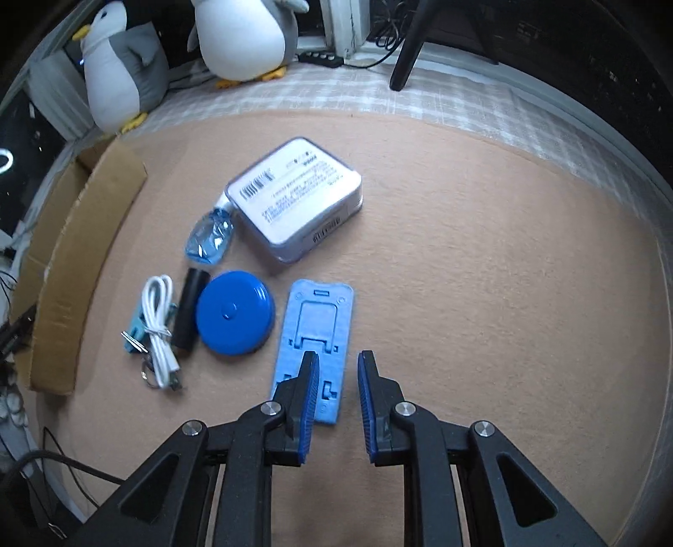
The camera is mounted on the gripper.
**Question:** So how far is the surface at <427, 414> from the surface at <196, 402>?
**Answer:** roughly 14.0 centimeters

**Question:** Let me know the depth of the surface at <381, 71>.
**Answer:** roughly 22.4 centimeters

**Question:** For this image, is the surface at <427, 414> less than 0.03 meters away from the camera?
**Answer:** no

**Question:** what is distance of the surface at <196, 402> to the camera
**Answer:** roughly 13.9 centimeters

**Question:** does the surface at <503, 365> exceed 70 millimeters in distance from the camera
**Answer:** yes

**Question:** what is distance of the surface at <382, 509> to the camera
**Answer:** roughly 11.2 centimeters

